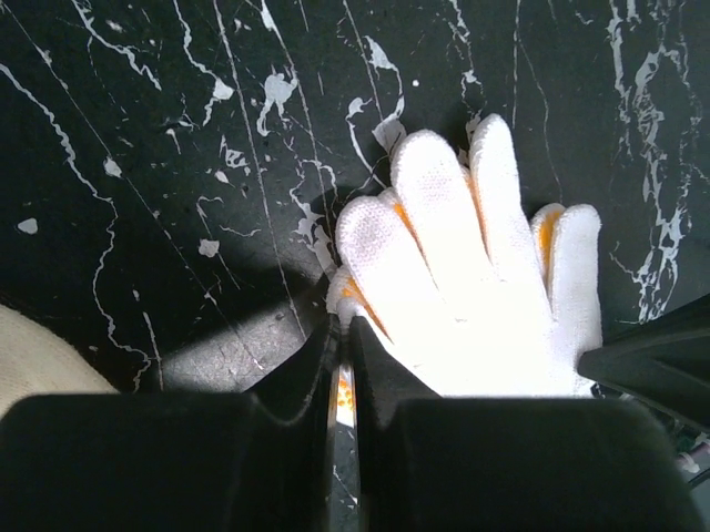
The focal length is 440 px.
1. How far away from the viewer does the surface at 51,178 sit in millimeters?
117 millimetres.
2. the surface at 29,141 further than 60 millimetres from cam
Yes.
3. How far is the surface at 95,94 from me, looking through this camera in millimeters?
117 millimetres.
4. Give me the depth of the surface at 180,67. Give it in millimeters.
126 millimetres.
5. Depth of the surface at 259,192 from the viewer in millimeters?
146 millimetres.
